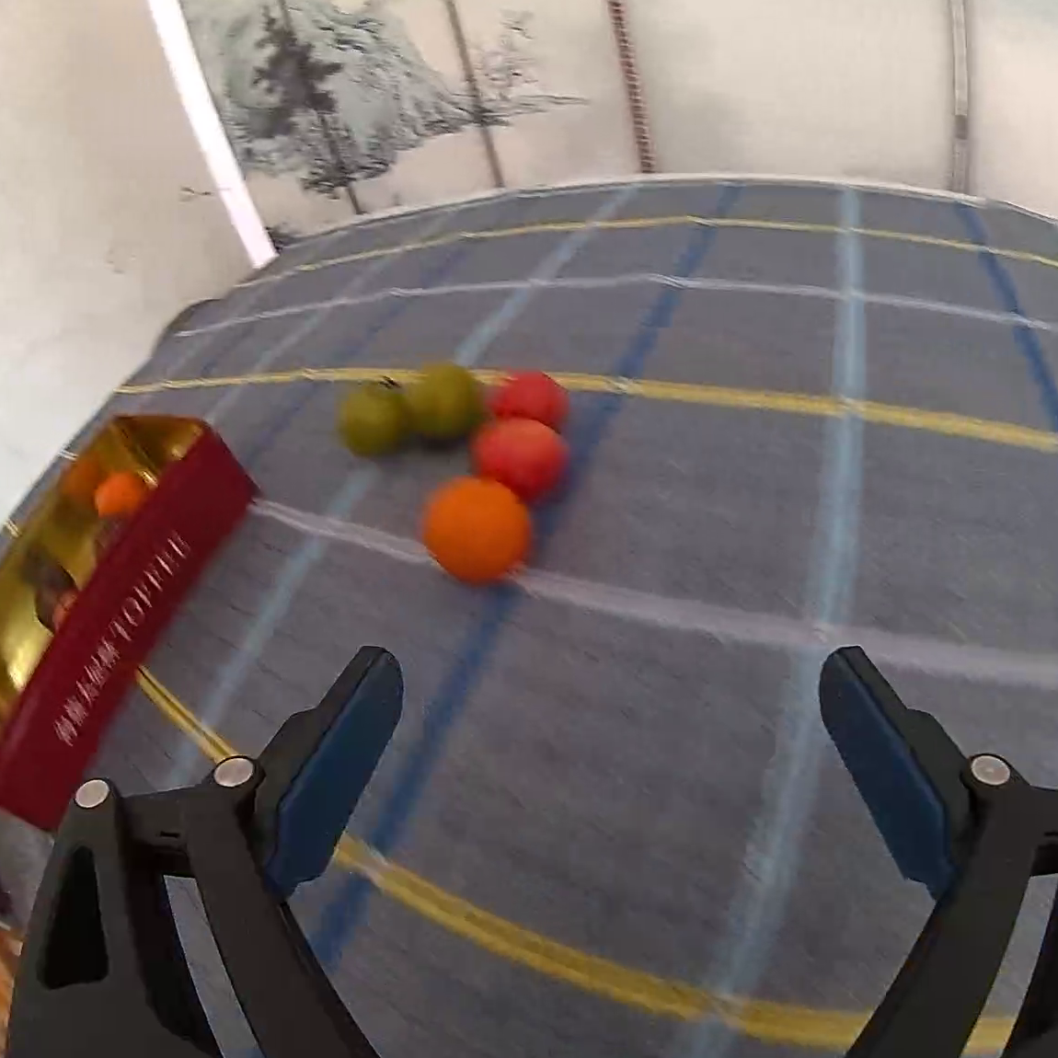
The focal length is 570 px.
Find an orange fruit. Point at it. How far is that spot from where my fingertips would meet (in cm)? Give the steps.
Where the fingertips would meet: at (615, 652), depth: about 12.9 cm
Orange fruit: at (477, 524), depth: about 17.7 cm
Forward = object depth - fingertip depth = 17.7 - 12.9 = 4.8 cm
Right of the fingertips: about -4.3 cm
Down from the fingertips: about -2.7 cm
Distance = sqrt(forward^2 + right^2 + down^2) = sqrt(4.8^2 + (-4.3)^2 + (-2.7)^2) = 7.0 cm
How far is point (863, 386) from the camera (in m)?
0.232
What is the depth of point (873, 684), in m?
0.090
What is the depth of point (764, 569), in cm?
17.8
